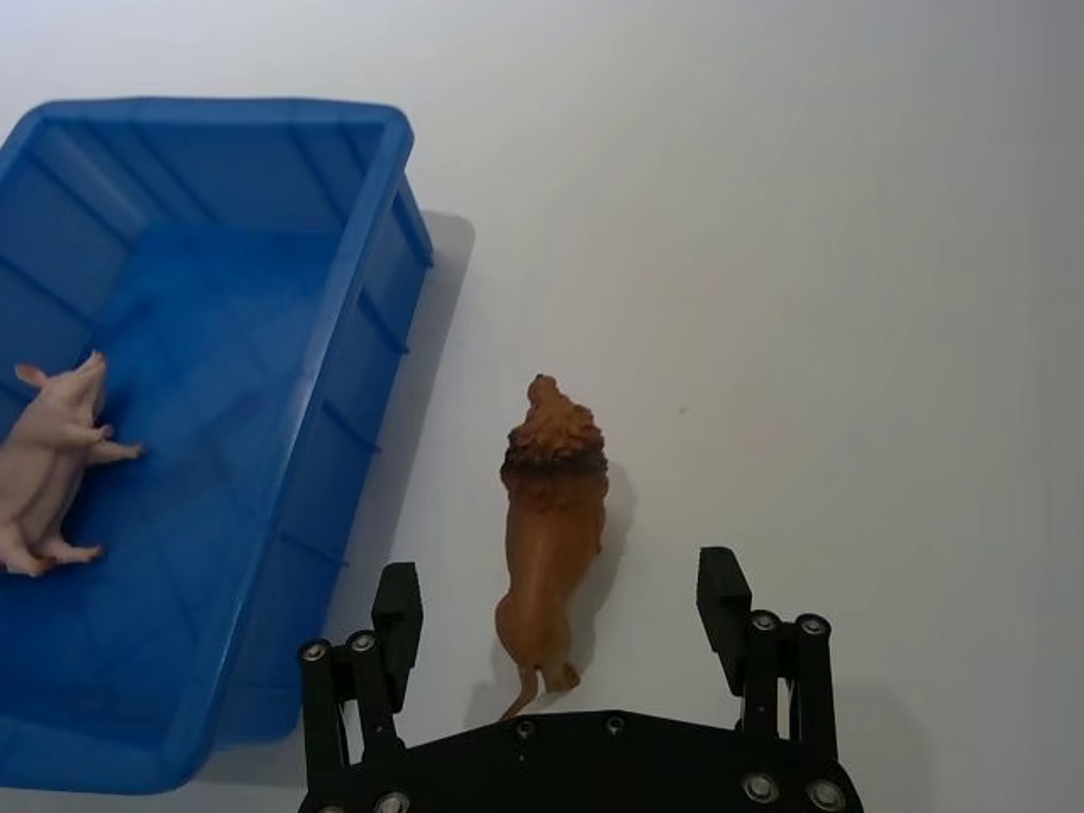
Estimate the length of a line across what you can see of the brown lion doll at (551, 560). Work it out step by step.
Actual size ≈ 9.9 cm
Endpoints: (547, 691), (558, 385)
Size in pixels = sqrt((558 - 547)^2 + (691 - 385)^2) = 306 px
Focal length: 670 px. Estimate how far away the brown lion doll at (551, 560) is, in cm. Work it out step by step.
Distance from the camera = focal length * actual size / size in pixels = 670 * 9.9 / 306 = 21.7 cm
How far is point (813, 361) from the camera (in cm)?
27.0
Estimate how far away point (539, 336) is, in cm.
29.2
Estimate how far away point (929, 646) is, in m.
0.221
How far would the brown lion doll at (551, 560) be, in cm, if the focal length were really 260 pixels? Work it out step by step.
Distance from the camera = focal length * actual size / size in pixels = 260 * 9.9 / 306 = 8.4 cm
